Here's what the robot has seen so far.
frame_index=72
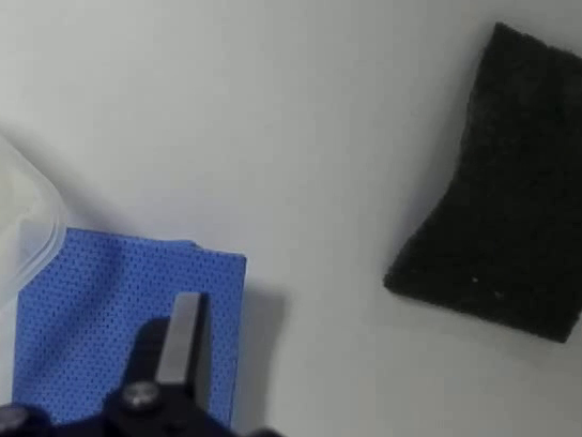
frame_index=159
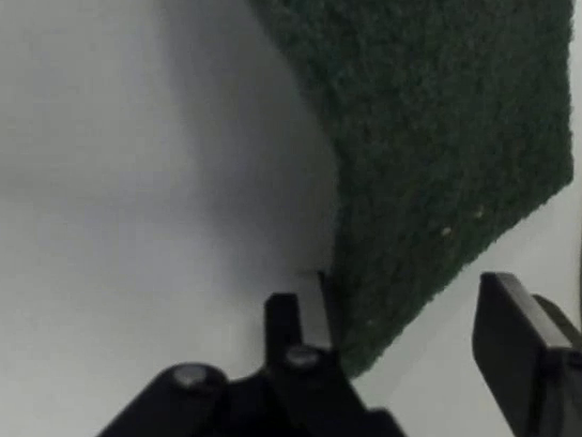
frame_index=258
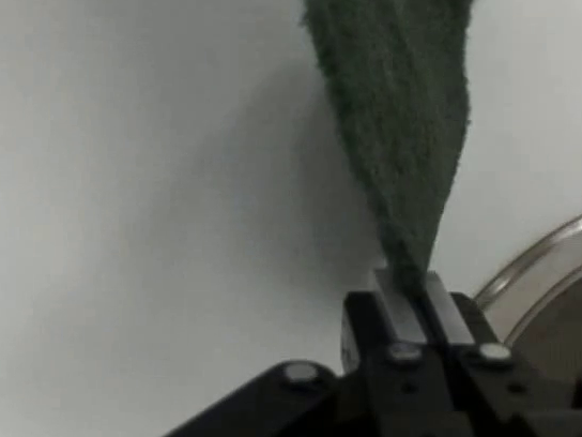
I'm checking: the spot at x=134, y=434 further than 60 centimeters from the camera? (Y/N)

N

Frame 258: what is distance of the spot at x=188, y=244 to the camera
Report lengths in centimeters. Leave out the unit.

25.2

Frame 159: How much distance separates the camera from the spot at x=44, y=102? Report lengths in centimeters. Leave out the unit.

15.0

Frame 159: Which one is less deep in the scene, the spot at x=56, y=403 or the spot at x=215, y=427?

spot at x=215, y=427

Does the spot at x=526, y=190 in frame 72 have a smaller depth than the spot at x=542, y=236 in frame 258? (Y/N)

N

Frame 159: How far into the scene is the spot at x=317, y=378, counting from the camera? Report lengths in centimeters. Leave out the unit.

11.7

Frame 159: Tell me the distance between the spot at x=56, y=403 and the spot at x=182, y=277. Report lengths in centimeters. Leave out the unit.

3.8

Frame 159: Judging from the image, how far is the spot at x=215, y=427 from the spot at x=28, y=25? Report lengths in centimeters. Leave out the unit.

8.3

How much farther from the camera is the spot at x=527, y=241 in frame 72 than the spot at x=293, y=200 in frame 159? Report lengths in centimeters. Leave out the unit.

21.3

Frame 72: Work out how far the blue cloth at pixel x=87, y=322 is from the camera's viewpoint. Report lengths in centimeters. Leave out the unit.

37.1

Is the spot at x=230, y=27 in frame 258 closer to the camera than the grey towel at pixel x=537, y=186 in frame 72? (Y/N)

Y

